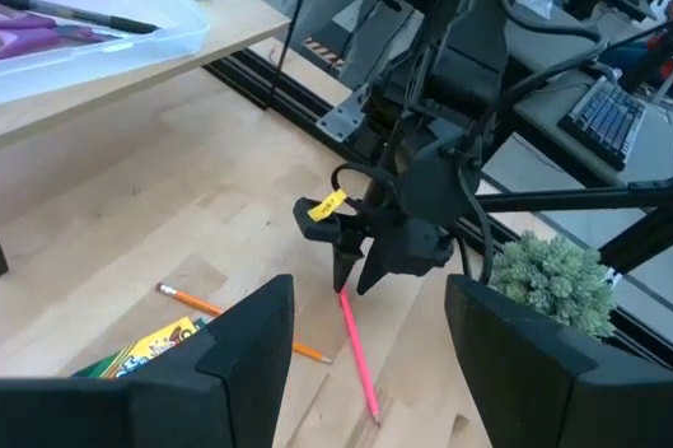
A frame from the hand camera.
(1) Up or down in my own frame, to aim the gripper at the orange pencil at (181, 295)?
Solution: Down
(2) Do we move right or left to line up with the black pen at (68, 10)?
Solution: Left
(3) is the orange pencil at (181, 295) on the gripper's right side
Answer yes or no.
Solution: No
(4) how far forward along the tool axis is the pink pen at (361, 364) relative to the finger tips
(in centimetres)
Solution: About 25.8 centimetres
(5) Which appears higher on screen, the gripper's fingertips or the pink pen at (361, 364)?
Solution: The gripper's fingertips
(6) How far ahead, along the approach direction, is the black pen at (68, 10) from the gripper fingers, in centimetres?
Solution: About 28.5 centimetres
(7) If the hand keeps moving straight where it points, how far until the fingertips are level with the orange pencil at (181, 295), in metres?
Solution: About 0.255 metres
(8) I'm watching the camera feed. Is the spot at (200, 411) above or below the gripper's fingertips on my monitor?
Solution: Below
